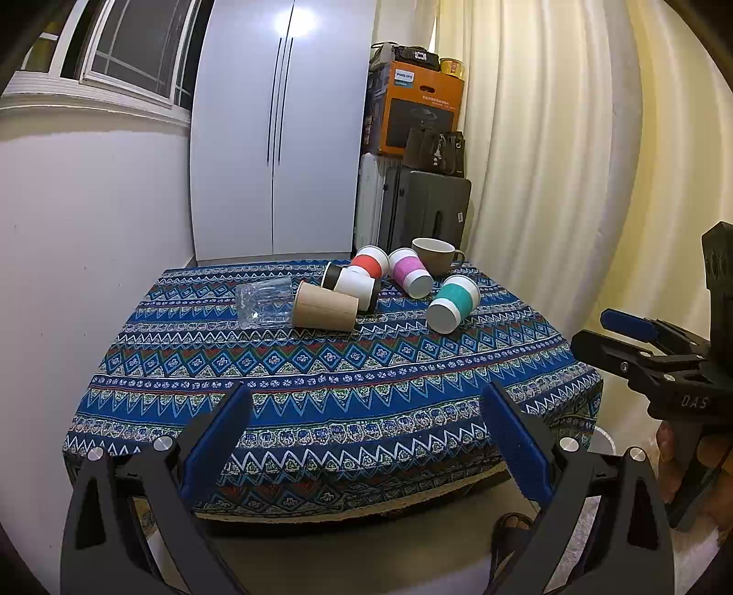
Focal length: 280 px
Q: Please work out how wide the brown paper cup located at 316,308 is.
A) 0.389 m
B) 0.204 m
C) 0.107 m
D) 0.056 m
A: D) 0.056 m
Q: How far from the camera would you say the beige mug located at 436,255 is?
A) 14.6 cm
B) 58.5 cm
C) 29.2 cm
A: B) 58.5 cm
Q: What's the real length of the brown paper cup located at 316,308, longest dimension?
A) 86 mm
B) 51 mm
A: A) 86 mm
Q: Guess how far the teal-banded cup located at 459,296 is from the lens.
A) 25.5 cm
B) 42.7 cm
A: B) 42.7 cm
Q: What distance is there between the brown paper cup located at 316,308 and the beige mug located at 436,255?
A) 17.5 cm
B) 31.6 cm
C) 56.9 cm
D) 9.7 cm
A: B) 31.6 cm
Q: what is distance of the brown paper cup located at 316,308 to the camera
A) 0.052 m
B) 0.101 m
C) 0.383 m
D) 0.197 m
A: C) 0.383 m
